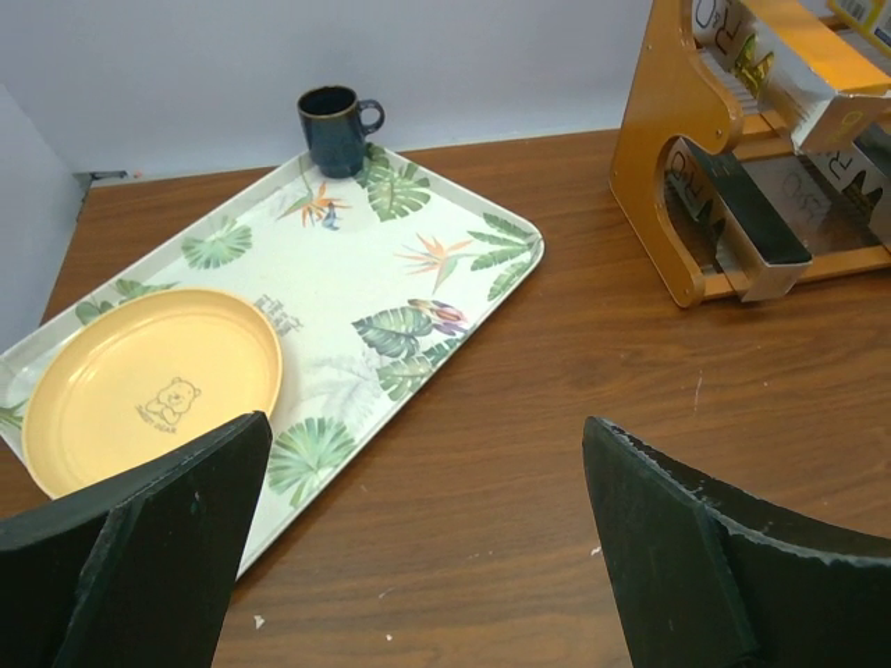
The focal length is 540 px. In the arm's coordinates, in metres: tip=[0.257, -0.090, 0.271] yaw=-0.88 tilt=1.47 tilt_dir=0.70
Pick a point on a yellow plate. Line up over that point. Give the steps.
Yellow plate: at (174, 362)
Where the gripper would land: (456, 607)
Offset right in the image: about -0.239 m
Offset up in the image: about 0.188 m
Image right, in the arm's axes = (cos(yaw), sin(yaw)) = (cos(-0.88), sin(-0.88)) = (0.637, -0.771)
Image up, in the arm's axes = (-sin(yaw), cos(yaw)) = (0.771, 0.637)
Move = offset right * image right + offset up * image up = -0.239 * (0.637, -0.771) + 0.188 * (0.771, 0.637) = (-0.007, 0.304) m
Goal = tip + move = (0.257, -0.090) + (-0.007, 0.304) = (0.250, 0.214) m
Distance to move = sqrt((-0.007)^2 + 0.304^2) = 0.304 m
Lined up to begin with (within 0.02 m)? 0.304 >= 0.02, so no
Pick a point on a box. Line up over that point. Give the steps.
Box: at (805, 77)
Where the gripper would land: (456, 607)
Offset right in the image: about 0.237 m
Offset up in the image: about 0.277 m
Image right, in the arm's axes = (cos(yaw), sin(yaw)) = (cos(-0.88), sin(-0.88)) = (0.637, -0.771)
Image up, in the arm's axes = (-sin(yaw), cos(yaw)) = (0.771, 0.637)
Move = offset right * image right + offset up * image up = 0.237 * (0.637, -0.771) + 0.277 * (0.771, 0.637) = (0.365, -0.006) m
Goal = tip + move = (0.257, -0.090) + (0.365, -0.006) = (0.622, -0.096) m
Distance to move = sqrt(0.365^2 + (-0.006)^2) = 0.365 m
Lined up to begin with (within 0.02 m)? 0.365 >= 0.02, so no
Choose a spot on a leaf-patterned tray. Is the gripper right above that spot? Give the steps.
Leaf-patterned tray: at (376, 270)
Where the gripper would land: (456, 607)
Offset right in the image: about -0.075 m
Offset up in the image: about 0.294 m
Image right, in the arm's axes = (cos(yaw), sin(yaw)) = (cos(-0.88), sin(-0.88)) = (0.637, -0.771)
Image up, in the arm's axes = (-sin(yaw), cos(yaw)) = (0.771, 0.637)
Move = offset right * image right + offset up * image up = -0.075 * (0.637, -0.771) + 0.294 * (0.771, 0.637) = (0.179, 0.245) m
Goal = tip + move = (0.257, -0.090) + (0.179, 0.245) = (0.436, 0.155) m
Distance to move = sqrt(0.179^2 + 0.245^2) = 0.303 m
Lined up (within 0.02 m)? 0.303 >= 0.02, so no
